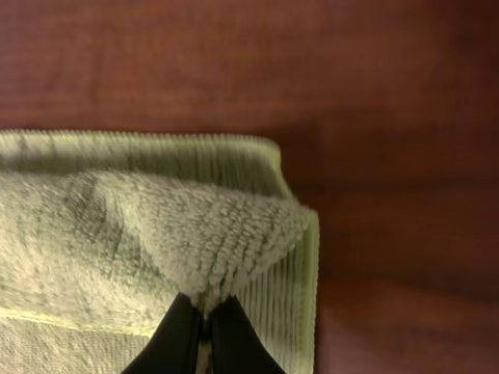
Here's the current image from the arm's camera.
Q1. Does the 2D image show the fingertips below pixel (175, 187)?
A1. yes

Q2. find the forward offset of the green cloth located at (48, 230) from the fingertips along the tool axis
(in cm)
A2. about 3.8 centimetres

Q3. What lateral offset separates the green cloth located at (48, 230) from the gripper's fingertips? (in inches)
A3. 2.4 inches to the left

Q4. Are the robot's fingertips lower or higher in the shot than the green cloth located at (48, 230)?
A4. lower

